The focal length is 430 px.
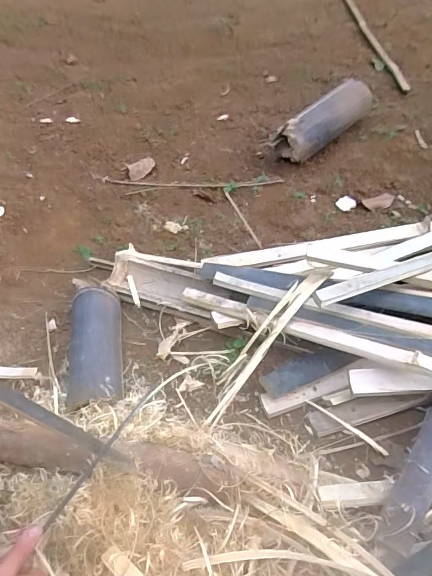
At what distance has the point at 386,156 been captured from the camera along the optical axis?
1224mm

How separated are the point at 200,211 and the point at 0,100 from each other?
2.542 ft

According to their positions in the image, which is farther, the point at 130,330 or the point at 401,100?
the point at 401,100

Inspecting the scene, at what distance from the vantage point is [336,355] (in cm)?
74.8

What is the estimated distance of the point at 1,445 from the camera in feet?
1.89

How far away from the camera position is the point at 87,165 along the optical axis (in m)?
1.14

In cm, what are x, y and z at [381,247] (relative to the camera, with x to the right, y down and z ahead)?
(35.2, -8.2, 97.1)

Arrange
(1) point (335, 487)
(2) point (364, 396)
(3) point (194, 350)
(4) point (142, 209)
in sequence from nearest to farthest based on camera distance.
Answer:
(1) point (335, 487), (2) point (364, 396), (3) point (194, 350), (4) point (142, 209)

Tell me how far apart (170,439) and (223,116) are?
1010mm

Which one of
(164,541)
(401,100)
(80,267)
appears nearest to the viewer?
(164,541)

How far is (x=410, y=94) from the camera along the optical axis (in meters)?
1.42

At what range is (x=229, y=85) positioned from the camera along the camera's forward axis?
146.6 centimetres

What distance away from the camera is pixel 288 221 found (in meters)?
1.06

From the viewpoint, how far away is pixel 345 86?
1.22 metres

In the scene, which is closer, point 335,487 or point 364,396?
point 335,487

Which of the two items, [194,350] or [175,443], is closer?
[175,443]

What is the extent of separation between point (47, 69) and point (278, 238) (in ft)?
3.50

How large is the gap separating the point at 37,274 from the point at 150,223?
0.28 metres

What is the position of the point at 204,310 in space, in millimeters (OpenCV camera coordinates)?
(-23, 44, 808)

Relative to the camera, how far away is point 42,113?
1.34m

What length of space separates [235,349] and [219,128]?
0.76 m

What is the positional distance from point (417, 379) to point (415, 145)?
80.4cm

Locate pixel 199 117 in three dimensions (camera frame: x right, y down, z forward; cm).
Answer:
(-5.5, -49.8, 134.7)
